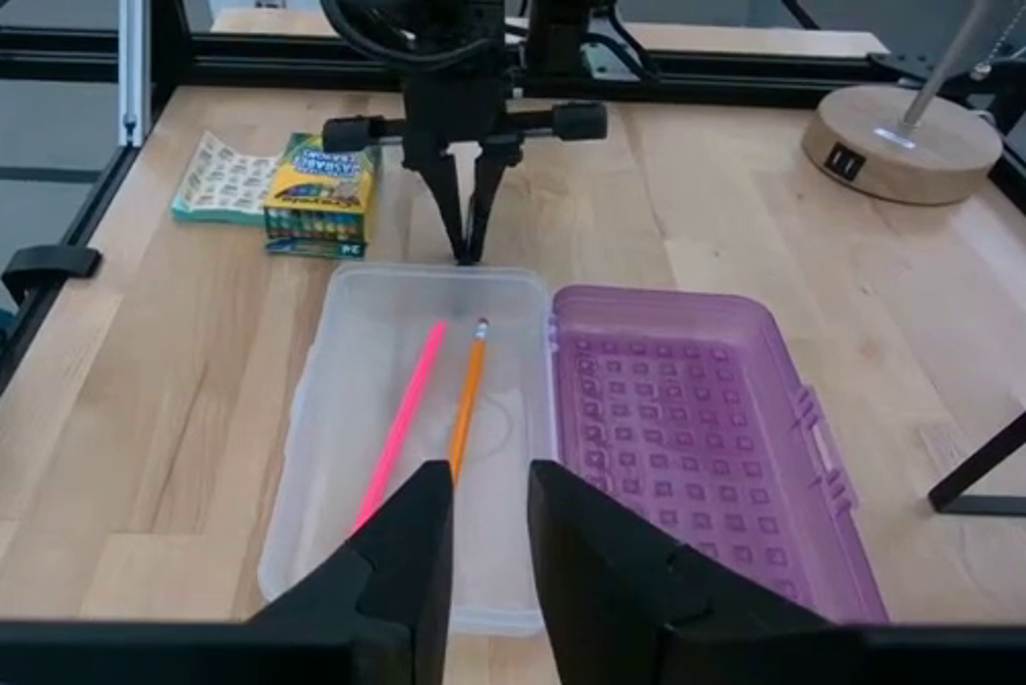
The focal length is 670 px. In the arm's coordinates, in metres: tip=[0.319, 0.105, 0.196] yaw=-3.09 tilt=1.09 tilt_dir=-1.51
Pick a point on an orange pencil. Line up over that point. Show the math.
Orange pencil: at (467, 399)
Where the gripper would land: below the image
Error right in the image: about 0.011 m
Error up in the image: about 0.183 m
Image right, in the arm's axes = (cos(yaw), sin(yaw)) = (cos(-3.09), sin(-3.09)) = (-0.999, -0.052)
Image up, in the arm's axes = (-sin(yaw), cos(yaw)) = (0.052, -0.999)
Move = error right * image right + error up * image up = 0.011 * (-0.999, -0.052) + 0.183 * (0.052, -0.999) = (-0.001, -0.183) m
Target = tip + move = (0.319, 0.105) + (-0.001, -0.183) = (0.318, -0.078) m
Length of the move = sqrt((-0.001)^2 + (-0.183)^2) = 0.183 m
Lined up before moving (within 0.02 m)? 0.183 >= 0.02, so no
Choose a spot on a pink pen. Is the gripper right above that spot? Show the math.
Pink pen: at (405, 418)
Where the gripper would land: below the image
Error right in the image: about -0.023 m
Error up in the image: about 0.170 m
Image right, in the arm's axes = (cos(yaw), sin(yaw)) = (cos(-3.09), sin(-3.09)) = (-0.999, -0.052)
Image up, in the arm's axes = (-sin(yaw), cos(yaw)) = (0.052, -0.999)
Move = error right * image right + error up * image up = -0.023 * (-0.999, -0.052) + 0.170 * (0.052, -0.999) = (0.032, -0.169) m
Target = tip + move = (0.319, 0.105) + (0.032, -0.169) = (0.351, -0.064) m
Length of the move = sqrt(0.032^2 + (-0.169)^2) = 0.172 m
Lined up (within 0.02 m)? 0.172 >= 0.02, so no
